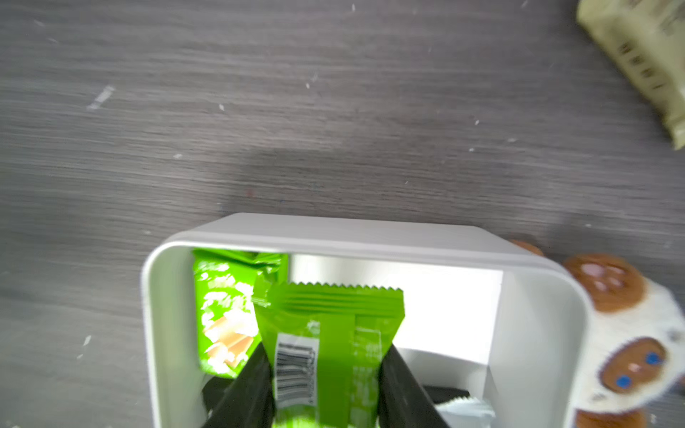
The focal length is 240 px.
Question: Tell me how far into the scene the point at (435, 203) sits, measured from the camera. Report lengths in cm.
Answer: ~14.4 centimetres.

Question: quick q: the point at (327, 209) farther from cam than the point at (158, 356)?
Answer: Yes.

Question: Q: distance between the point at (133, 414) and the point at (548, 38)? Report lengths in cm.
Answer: ~37.6 centimetres.

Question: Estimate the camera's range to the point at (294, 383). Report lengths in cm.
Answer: ~7.0 centimetres.

